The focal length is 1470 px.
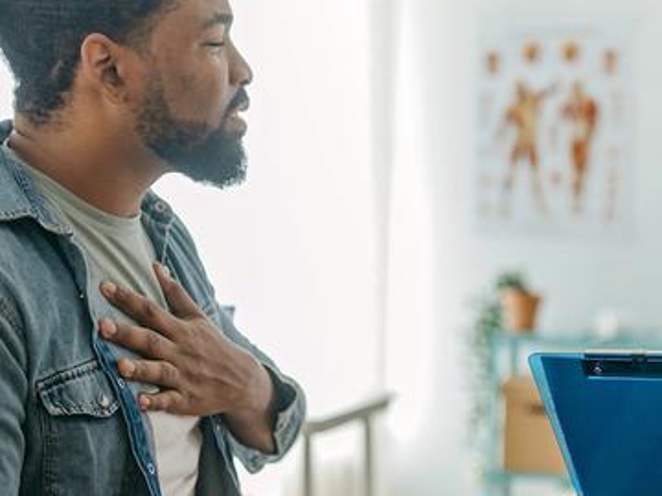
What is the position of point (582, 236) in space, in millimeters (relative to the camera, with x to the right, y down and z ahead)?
(762, -37, 4435)

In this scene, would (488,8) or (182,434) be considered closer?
(182,434)

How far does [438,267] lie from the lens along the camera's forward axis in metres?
4.61

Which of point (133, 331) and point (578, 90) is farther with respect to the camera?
point (578, 90)

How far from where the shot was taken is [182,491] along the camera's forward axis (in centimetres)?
162

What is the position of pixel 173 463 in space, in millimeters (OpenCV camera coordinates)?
(-169, 233, 1594)

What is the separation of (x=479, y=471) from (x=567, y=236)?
76 centimetres

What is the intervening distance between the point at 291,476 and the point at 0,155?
8.11 feet

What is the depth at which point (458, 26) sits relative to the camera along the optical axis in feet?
15.0

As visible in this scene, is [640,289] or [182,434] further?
[640,289]

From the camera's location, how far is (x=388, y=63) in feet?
14.2

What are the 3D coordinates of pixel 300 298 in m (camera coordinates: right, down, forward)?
(-0.08, 0.14, 3.93)

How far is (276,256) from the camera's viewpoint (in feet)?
12.6

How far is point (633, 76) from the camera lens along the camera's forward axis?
4.37 meters

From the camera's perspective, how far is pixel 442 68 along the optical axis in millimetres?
4600

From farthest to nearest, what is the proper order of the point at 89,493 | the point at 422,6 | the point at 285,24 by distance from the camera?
the point at 422,6 > the point at 285,24 > the point at 89,493

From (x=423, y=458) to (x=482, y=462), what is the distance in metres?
0.27

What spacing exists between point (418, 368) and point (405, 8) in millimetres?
1136

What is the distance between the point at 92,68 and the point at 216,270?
214 centimetres

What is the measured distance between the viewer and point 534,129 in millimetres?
4472

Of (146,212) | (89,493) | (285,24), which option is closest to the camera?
(89,493)

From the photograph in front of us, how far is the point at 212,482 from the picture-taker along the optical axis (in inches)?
65.3

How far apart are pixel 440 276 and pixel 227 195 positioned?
1.13 m
